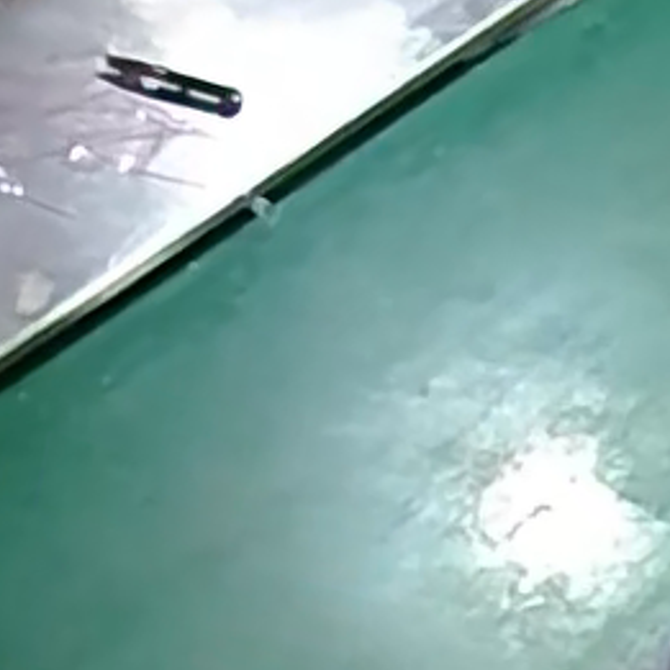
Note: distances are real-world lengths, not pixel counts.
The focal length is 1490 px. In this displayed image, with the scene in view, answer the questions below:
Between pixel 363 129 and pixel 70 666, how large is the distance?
1.293 feet

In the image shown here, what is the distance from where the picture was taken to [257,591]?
0.796 meters

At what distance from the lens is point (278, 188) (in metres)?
0.937

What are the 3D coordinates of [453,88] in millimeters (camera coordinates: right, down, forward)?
(78, -162, 993)

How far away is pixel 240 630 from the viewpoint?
78.6cm

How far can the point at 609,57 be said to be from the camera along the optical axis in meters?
1.015

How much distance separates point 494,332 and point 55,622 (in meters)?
0.301

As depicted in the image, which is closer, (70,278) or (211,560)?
(211,560)

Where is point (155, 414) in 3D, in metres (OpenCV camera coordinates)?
(-0.104, 0.046, 0.861)

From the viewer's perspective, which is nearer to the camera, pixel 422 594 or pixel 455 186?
pixel 422 594

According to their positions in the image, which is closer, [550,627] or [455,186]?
[550,627]

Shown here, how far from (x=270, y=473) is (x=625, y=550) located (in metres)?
0.200

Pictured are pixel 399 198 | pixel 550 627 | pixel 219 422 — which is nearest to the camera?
pixel 550 627

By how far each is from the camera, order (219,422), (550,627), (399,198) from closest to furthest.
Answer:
(550,627), (219,422), (399,198)

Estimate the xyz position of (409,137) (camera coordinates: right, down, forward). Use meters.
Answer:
(0.048, -0.128, 0.974)

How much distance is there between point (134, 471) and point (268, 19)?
0.342 m

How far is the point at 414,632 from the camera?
77.6 centimetres

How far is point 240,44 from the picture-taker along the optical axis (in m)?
0.992

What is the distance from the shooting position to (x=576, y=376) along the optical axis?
853 mm

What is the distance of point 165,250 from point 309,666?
0.282 metres

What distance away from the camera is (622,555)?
78.9cm

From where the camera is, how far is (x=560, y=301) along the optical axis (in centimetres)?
88.7

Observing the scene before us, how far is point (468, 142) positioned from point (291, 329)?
183 millimetres
